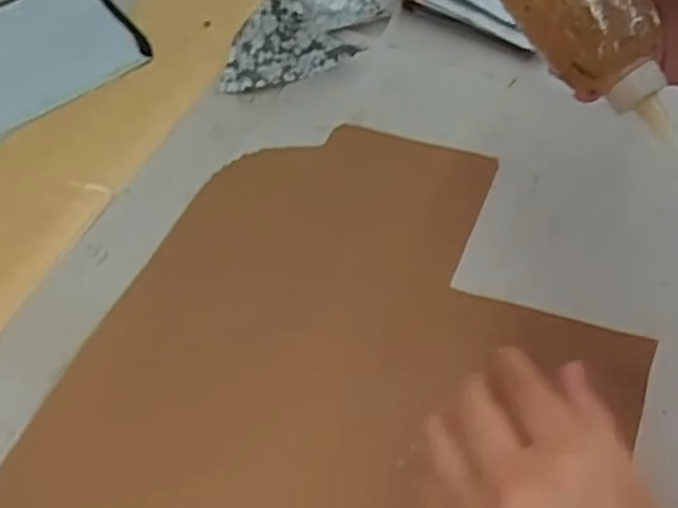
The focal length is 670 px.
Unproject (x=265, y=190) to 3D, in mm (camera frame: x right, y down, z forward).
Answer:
(-46, -43, 468)

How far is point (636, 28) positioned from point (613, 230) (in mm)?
137

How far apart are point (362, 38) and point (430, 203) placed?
15.6cm

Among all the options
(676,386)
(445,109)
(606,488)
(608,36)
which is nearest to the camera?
(606,488)

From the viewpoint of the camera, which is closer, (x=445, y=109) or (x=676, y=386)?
(x=676, y=386)

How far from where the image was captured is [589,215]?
419mm

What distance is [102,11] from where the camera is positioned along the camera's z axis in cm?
58.5

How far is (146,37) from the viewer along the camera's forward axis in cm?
56.4

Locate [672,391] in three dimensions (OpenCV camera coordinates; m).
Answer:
(0.190, 0.078, 0.355)

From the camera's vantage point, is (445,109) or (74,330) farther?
(445,109)

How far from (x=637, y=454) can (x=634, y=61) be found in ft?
0.684

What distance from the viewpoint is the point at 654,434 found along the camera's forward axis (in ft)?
1.142

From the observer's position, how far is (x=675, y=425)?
34.8 centimetres

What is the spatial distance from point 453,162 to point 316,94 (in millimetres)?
119

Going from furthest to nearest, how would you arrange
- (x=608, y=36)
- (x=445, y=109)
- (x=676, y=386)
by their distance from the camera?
(x=445, y=109), (x=676, y=386), (x=608, y=36)

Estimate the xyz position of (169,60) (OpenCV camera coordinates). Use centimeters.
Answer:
(-12.4, -14.7, 54.5)

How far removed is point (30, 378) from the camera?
1.403 feet

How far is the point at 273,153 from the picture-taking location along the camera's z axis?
1.613 feet

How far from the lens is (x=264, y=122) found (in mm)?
511

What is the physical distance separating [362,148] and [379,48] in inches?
3.76

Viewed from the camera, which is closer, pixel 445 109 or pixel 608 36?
pixel 608 36

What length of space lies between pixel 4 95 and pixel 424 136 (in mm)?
345

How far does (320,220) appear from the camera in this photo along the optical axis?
0.452m
